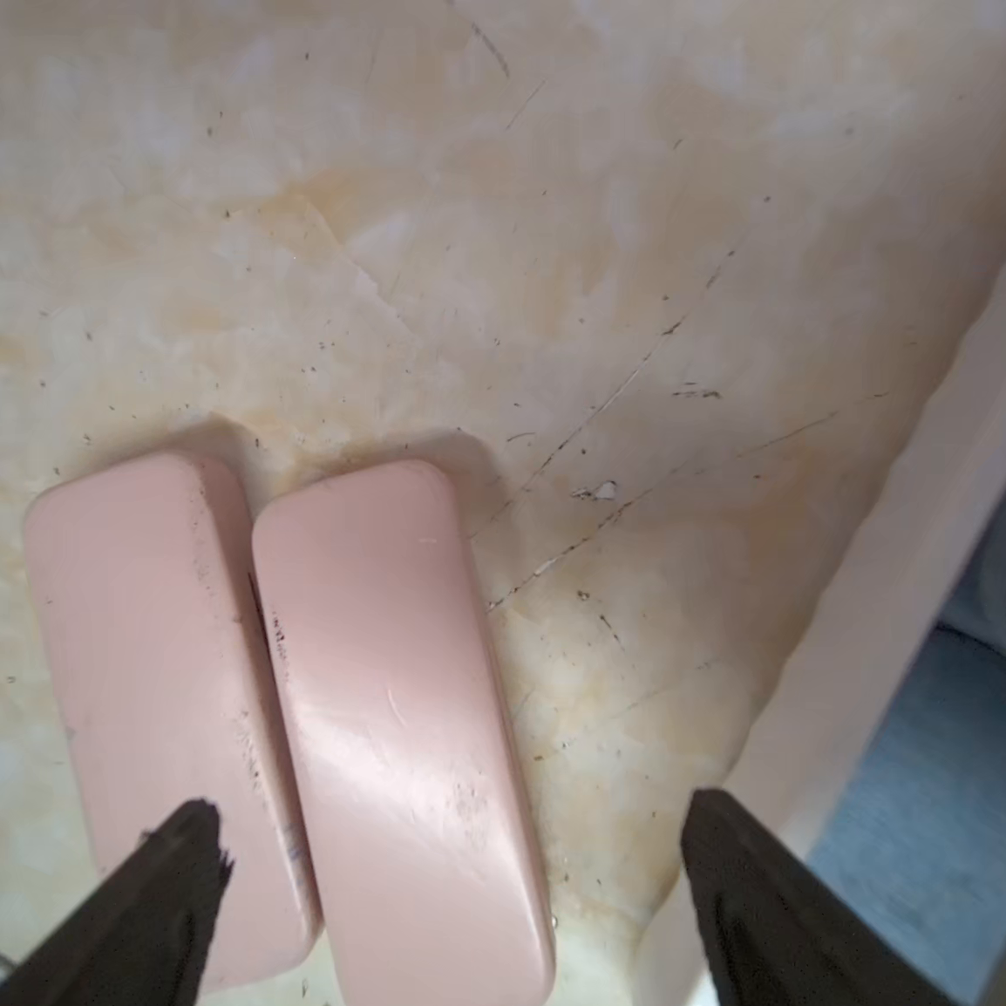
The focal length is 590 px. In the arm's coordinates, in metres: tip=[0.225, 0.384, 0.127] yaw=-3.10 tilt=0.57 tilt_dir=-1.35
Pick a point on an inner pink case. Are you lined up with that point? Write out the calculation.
Inner pink case: at (403, 741)
Spot straight below the gripper: (479, 720)
Offset right in the picture ≈ -0.024 m
Offset up in the picture ≈ -0.007 m
Picture right, in the arm's axes = (cos(yaw), sin(yaw)) = (cos(-3.10), sin(-3.10)) = (-0.999, -0.042)
Picture up, in the arm's axes = (-sin(yaw), cos(yaw)) = (0.042, -0.999)
Move = offset right × picture right + offset up × picture up = -0.024 × (-0.999, -0.042) + (-0.007) × (0.042, -0.999) = (0.024, 0.008) m
Target = tip + move = (0.225, 0.384) + (0.024, 0.008) = (0.249, 0.392) m
Distance to move = √(0.024² + 0.008²) = 0.025 m
Lined up (within 0.02 m)? 0.025 ≥ 0.02, so no
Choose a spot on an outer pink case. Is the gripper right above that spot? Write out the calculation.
Outer pink case: at (149, 687)
Spot straight below the gripper: (479, 720)
Offset right in the picture ≈ -0.108 m
Offset up in the picture ≈ 0.006 m
Picture right, in the arm's axes = (cos(yaw), sin(yaw)) = (cos(-3.10), sin(-3.10)) = (-0.999, -0.042)
Picture up, in the arm's axes = (-sin(yaw), cos(yaw)) = (0.042, -0.999)
Move = offset right × picture right + offset up × picture up = -0.108 × (-0.999, -0.042) + 0.006 × (0.042, -0.999) = (0.108, -0.001) m
Target = tip + move = (0.225, 0.384) + (0.108, -0.001) = (0.333, 0.383) m
Distance to move = √(0.108² + (-0.001)²) = 0.108 m
Lined up (within 0.02 m)? 0.108 ≥ 0.02, so no
